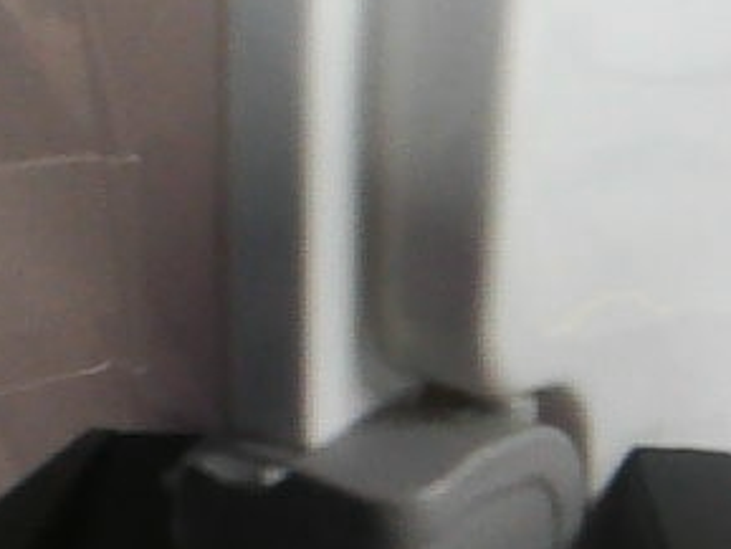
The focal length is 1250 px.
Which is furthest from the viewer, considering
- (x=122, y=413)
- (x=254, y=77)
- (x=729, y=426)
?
(x=729, y=426)

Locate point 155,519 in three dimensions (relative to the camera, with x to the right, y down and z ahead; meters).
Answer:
(-0.016, 0.019, 0.095)

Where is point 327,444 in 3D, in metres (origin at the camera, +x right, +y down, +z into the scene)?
(-0.003, 0.013, 0.096)

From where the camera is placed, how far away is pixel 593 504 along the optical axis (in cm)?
11.1

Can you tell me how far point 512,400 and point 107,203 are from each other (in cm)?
3.6

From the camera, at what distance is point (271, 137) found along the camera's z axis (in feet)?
0.286

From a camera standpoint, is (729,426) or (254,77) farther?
(729,426)

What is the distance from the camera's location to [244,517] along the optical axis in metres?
0.093

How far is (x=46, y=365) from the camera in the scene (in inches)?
4.32

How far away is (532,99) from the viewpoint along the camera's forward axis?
89 mm

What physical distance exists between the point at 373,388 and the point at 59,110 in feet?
0.107

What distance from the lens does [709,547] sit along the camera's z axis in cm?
9.2

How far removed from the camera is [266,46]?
0.084 m

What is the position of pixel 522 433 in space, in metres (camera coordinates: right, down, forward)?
(0.012, 0.012, 0.096)

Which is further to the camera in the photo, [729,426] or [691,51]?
[729,426]

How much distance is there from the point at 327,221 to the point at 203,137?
0.011m

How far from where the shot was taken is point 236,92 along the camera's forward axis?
0.087 meters

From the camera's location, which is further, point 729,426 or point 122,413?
point 729,426

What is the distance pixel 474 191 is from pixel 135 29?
2.7 cm

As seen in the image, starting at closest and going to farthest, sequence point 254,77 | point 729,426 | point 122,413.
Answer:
point 254,77
point 122,413
point 729,426

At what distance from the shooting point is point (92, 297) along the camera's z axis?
10.2 cm
